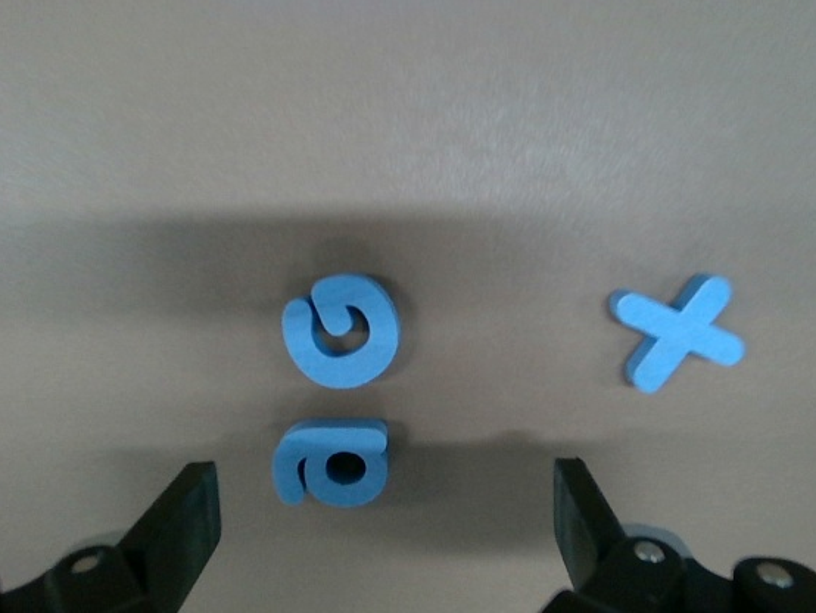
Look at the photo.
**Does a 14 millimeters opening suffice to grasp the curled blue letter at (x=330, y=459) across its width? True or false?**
false

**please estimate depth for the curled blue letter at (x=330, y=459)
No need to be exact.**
I'd estimate 17 centimeters.

